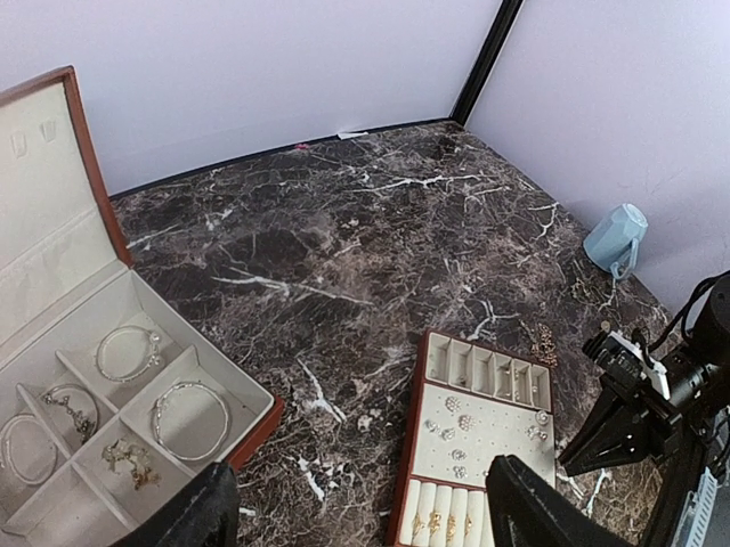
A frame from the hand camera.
If the mixed jewelry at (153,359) were pushed a little toward the left edge of the frame, would it get farther from the centre?
Options: yes | no
yes
Which image direction, left or right, takes a centred tool away from the mixed jewelry?
Options: left | right
right
After turning the picture upside down, would the marble end up nearer the bottom edge than the mixed jewelry?
Options: yes | no
yes
If a marble started at the box at (84,327) and rolled straight toward the right edge of the photo, would it cross the photo's centre line?
Options: yes | no
yes
